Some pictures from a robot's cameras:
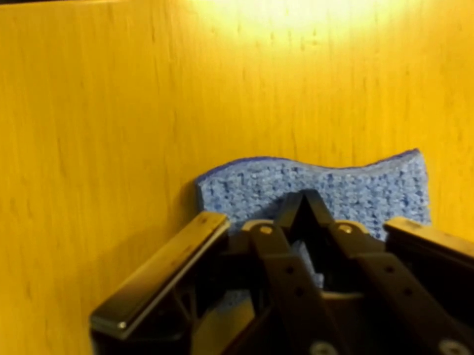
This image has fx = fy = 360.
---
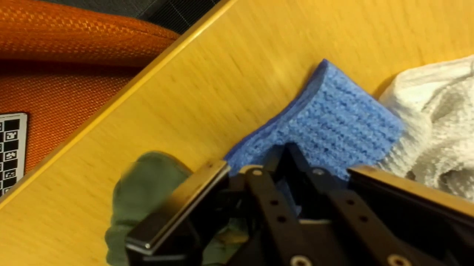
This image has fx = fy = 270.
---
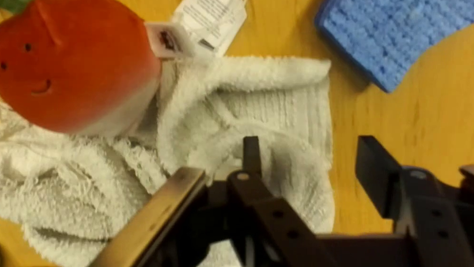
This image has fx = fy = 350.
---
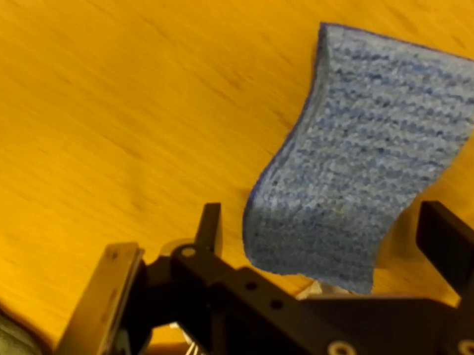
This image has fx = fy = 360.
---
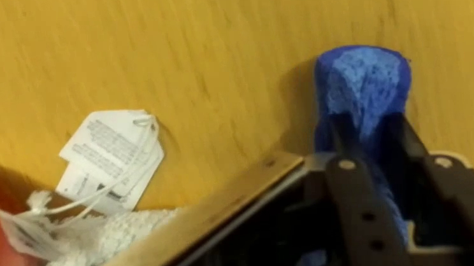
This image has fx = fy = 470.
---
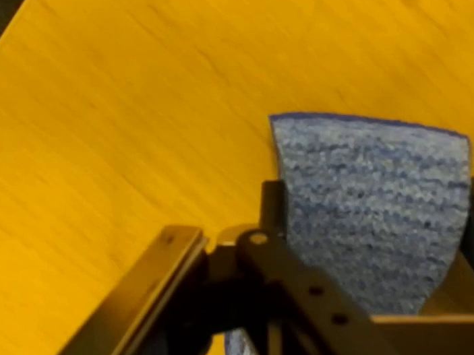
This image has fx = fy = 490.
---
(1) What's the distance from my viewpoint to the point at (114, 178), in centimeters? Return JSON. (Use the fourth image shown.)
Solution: {"estimate_cm": 18.3}
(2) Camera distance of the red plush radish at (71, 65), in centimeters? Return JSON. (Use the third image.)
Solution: {"estimate_cm": 15.3}
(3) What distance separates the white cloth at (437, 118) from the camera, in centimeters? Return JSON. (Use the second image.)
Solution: {"estimate_cm": 17.2}
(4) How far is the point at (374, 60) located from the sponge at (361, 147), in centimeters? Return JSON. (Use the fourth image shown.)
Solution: {"estimate_cm": 3.2}
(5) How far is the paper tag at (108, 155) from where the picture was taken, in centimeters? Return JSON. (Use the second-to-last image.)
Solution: {"estimate_cm": 20.2}
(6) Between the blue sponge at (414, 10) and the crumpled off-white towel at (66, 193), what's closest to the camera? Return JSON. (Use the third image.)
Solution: {"estimate": "blue sponge"}
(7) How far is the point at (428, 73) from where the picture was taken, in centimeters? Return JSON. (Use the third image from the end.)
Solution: {"estimate_cm": 12.3}
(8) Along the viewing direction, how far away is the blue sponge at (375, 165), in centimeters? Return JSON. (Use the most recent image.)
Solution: {"estimate_cm": 15.1}
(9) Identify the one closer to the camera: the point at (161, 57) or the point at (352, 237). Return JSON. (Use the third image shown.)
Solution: {"estimate": "point at (352, 237)"}
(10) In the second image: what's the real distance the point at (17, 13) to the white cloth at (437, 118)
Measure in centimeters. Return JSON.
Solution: {"estimate_cm": 30.9}
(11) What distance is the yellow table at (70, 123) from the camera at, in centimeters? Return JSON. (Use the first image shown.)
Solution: {"estimate_cm": 17.3}
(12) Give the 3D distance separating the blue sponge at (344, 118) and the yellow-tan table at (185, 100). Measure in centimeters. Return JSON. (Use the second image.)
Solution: {"estimate_cm": 9.0}
